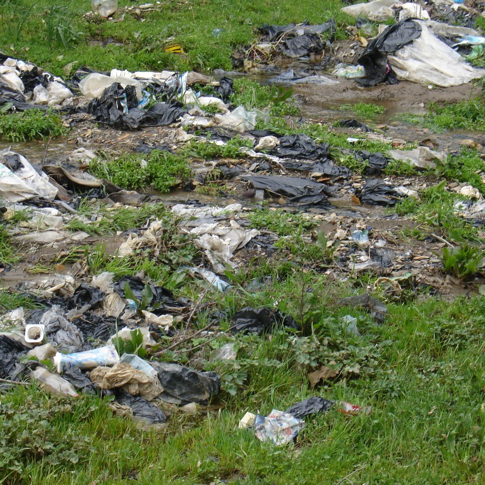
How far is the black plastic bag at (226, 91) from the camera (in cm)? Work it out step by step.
Edge pixels: (224, 76), (224, 102)
True size ≈ 40.5 cm
Size in pixels = 102 - 76 = 26 px
Focal length ≈ 1240 px
Distance = focal length * true size / size in pixels = 1240 * 40.5 / 26 = 1931.5 cm
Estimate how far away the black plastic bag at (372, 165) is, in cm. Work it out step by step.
Edge pixels: (357, 158), (387, 158)
True size ≈ 34.3 cm
Size in pixels = 387 - 357 = 30 px
Distance = focal length * true size / size in pixels = 1240 * 34.3 / 30 = 1417.7 cm
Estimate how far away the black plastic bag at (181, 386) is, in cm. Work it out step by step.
Edge pixels: (151, 365), (220, 379)
True size ≈ 38.0 cm
Size in pixels = sqrt((220 - 151)^2 + (379 - 365)^2) = 70 px
Distance = focal length * true size / size in pixels = 1240 * 38.0 / 70 = 673.1 cm
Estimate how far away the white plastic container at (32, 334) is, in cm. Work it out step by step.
Edge pixels: (24, 334), (44, 334)
True size ≈ 12.2 cm
Size in pixels = 44 - 24 = 20 px
Distance = focal length * true size / size in pixels = 1240 * 12.2 / 20 = 756.4 cm
